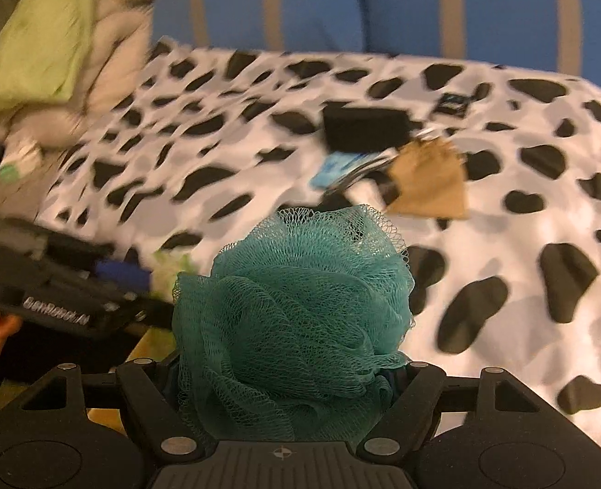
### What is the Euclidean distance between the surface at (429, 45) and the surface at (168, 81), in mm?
608 millimetres.

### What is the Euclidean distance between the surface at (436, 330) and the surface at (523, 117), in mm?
368 millimetres.

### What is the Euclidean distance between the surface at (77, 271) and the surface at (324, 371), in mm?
212 millimetres.

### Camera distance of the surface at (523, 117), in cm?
40.8 centimetres.

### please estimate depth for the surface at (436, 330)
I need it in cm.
26.5 centimetres.

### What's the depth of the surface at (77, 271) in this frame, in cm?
21.8 centimetres.

